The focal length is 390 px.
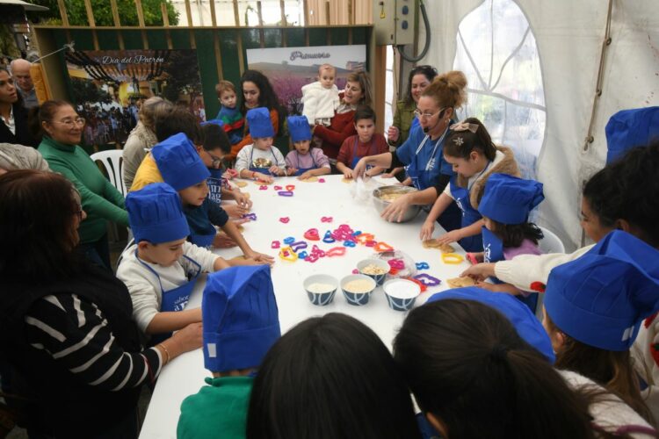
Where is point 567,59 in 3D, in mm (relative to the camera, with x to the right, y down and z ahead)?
(1231, -830, 2002)

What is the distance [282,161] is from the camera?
336 centimetres

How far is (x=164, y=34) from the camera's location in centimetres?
405

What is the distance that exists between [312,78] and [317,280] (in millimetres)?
3413

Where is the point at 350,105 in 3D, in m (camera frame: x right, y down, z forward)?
(0.20, -1.09, 3.69)

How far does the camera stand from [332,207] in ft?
8.17

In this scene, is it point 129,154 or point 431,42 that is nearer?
point 129,154

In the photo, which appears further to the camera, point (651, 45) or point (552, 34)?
point (552, 34)

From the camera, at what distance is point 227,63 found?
428cm

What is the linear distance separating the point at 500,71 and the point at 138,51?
3.51m

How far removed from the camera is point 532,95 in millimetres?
2363

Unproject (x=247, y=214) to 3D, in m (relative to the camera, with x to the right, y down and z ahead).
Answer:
(-0.51, -0.03, 2.39)

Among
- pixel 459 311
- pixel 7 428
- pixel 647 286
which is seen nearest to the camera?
pixel 459 311

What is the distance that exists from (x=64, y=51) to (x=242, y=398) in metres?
4.43

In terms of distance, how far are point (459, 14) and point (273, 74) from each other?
2035mm

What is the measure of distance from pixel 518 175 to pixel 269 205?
4.89ft

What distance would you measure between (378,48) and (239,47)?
1562 mm

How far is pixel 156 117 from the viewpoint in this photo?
2.23m

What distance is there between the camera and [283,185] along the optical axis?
3006 millimetres

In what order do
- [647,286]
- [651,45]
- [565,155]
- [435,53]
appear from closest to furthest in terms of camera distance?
[647,286]
[651,45]
[565,155]
[435,53]

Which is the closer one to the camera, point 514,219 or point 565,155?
point 514,219

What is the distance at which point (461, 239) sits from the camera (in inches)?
80.5

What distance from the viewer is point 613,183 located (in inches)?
46.1
